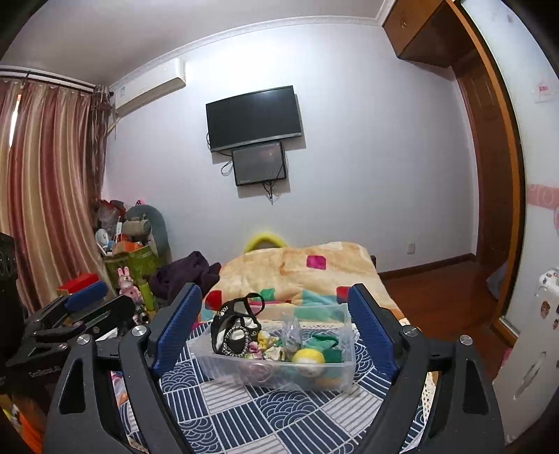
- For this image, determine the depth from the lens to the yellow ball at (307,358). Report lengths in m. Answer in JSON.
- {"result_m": 0.26}
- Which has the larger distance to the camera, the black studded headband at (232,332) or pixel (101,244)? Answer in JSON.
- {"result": "pixel (101,244)"}
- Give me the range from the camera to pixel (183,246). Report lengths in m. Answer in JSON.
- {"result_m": 1.85}
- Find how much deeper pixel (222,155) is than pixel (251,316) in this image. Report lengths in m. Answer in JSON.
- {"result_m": 1.26}
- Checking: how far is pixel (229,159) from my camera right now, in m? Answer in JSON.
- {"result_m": 1.65}
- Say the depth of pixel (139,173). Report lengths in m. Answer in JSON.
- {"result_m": 1.75}
